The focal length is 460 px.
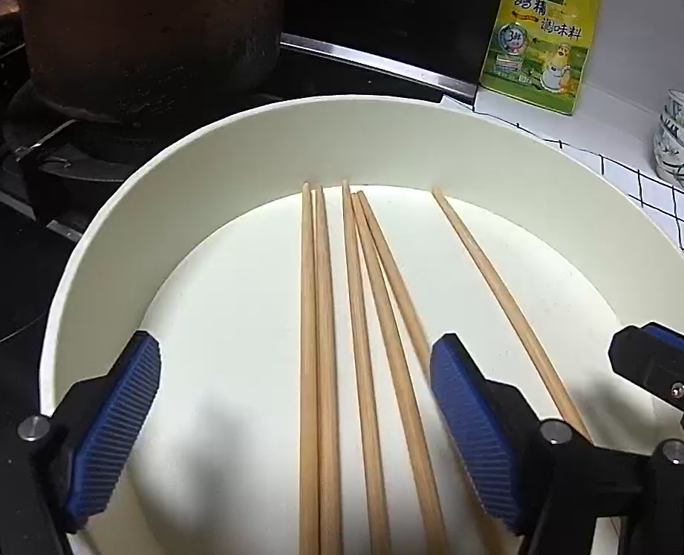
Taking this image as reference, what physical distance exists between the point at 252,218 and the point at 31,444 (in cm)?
18.6

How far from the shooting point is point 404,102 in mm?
244

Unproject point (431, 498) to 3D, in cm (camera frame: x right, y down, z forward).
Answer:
(3.5, 8.4, 15.6)

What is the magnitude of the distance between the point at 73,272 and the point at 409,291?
155 millimetres

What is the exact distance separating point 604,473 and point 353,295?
15.3cm

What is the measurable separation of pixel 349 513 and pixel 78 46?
25.4cm

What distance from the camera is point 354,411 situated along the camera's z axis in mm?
180

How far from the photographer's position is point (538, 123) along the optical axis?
450 mm

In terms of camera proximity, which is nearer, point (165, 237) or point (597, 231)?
point (165, 237)

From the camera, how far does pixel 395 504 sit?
0.16 metres

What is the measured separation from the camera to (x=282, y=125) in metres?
0.23

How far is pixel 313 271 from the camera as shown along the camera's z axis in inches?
8.54

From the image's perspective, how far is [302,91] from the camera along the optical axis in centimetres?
41.0

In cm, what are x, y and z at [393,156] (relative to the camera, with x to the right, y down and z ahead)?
(3.1, -7.1, 26.4)

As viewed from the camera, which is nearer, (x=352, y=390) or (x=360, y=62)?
(x=352, y=390)

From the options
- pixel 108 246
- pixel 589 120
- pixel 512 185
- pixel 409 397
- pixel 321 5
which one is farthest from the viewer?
pixel 589 120

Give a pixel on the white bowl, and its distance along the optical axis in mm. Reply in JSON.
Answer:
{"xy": [178, 184], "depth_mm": 191}

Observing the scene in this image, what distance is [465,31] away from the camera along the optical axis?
1.383 feet
